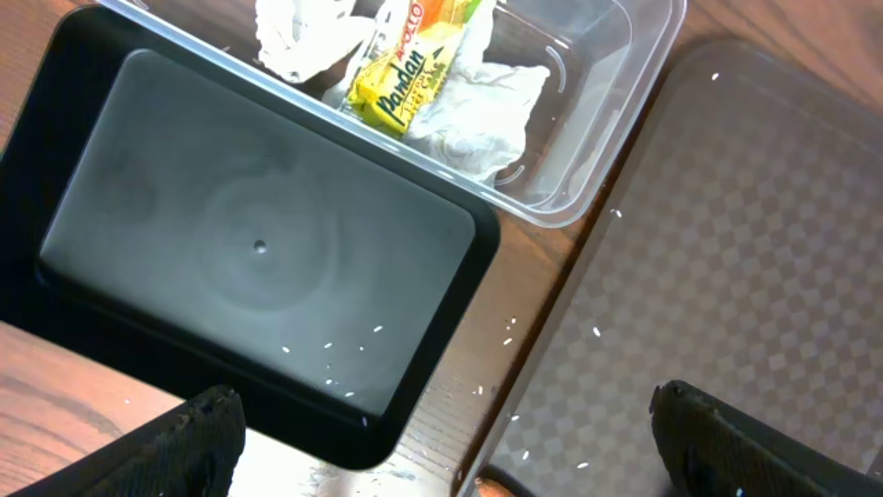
How far does the hand have to reach forward to get level with the black tray located at column 87, row 296? Report lengths in cm.
17.9
am i left of the black tray located at column 87, row 296
True or false?
False
